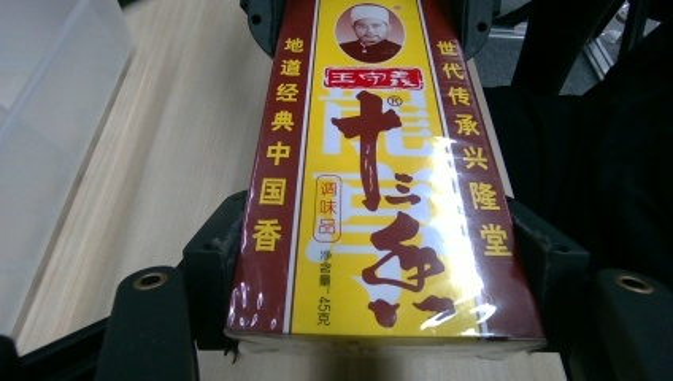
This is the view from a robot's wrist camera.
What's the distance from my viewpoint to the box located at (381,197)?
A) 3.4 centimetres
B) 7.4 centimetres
B
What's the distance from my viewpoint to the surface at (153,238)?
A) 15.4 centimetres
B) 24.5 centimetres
A
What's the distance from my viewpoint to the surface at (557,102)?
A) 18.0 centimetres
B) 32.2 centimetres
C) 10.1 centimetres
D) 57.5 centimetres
B
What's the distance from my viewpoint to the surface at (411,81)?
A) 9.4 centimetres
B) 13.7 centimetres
A
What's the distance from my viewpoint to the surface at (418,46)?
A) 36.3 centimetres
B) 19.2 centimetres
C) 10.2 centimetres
C
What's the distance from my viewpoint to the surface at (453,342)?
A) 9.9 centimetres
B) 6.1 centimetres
B
